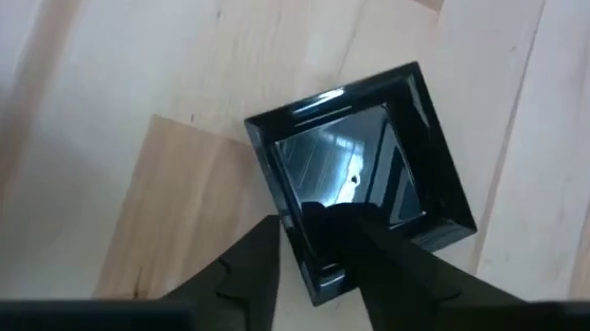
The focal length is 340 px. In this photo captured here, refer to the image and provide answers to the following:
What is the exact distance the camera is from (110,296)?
0.109 m

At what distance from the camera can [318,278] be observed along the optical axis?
0.105 meters

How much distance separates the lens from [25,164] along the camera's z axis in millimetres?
106

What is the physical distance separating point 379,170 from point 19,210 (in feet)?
0.383

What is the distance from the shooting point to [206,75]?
4.69 inches

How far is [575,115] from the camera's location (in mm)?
148

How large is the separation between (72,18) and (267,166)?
82 mm

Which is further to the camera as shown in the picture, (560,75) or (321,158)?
(560,75)

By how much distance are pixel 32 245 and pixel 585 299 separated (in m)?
0.210

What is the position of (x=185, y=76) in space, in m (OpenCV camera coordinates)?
(-0.038, -0.031, 0.118)

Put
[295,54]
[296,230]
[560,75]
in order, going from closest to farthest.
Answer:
[296,230] < [295,54] < [560,75]

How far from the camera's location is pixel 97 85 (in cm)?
11.2

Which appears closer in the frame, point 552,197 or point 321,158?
point 321,158

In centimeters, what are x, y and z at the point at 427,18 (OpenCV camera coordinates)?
(5.2, -5.8, 13.7)

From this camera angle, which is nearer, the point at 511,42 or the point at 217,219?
the point at 217,219

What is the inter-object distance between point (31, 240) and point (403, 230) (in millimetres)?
120

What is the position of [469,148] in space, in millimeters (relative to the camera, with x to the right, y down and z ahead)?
(69, -7, 138)

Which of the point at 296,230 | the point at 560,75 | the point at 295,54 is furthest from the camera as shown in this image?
the point at 560,75

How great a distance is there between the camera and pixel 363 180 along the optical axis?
11.5 centimetres

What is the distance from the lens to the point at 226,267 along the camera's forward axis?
0.231 ft

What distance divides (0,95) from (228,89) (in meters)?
0.072

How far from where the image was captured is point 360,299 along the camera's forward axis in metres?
0.126

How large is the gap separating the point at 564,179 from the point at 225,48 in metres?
0.147
